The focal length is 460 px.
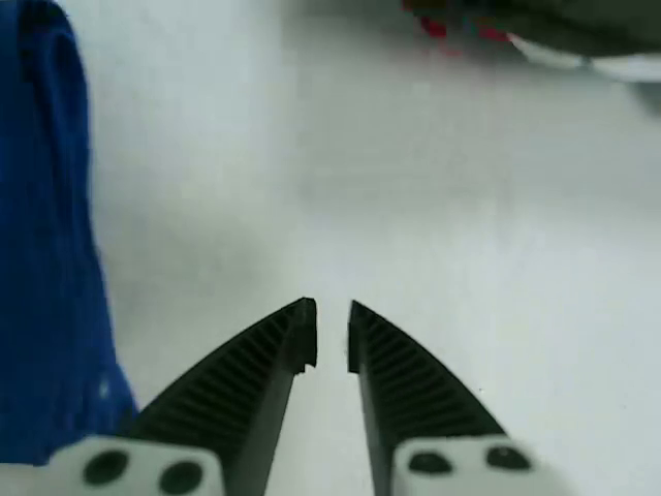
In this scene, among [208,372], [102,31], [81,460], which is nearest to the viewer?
[81,460]

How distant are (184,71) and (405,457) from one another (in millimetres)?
151

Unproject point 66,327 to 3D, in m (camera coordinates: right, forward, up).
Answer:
(-0.099, 0.169, -0.028)

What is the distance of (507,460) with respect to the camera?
7.6 cm

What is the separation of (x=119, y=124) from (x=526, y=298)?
16.3 cm

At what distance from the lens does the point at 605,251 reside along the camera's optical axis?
0.174 metres

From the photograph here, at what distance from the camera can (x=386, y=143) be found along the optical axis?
171 millimetres

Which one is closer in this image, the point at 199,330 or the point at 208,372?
the point at 208,372

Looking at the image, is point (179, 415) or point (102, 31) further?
point (102, 31)

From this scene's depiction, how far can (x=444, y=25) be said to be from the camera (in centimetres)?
16.9

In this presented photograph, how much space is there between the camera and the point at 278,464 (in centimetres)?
17.4

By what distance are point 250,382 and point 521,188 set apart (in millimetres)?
125

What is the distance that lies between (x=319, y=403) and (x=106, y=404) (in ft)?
0.254

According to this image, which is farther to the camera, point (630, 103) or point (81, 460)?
point (630, 103)

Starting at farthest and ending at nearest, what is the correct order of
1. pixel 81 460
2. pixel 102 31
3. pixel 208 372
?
pixel 102 31
pixel 208 372
pixel 81 460

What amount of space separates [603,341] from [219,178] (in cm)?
15.5

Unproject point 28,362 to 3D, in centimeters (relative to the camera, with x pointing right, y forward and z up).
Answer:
(-11.2, 16.6, -4.1)

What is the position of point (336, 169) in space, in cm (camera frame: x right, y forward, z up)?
(-0.2, 17.2, 2.9)

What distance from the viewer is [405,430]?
0.085 meters

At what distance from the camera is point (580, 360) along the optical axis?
0.175m

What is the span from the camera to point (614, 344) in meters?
0.175

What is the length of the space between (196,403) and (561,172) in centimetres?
14.9

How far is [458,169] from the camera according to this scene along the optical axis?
17.2 centimetres
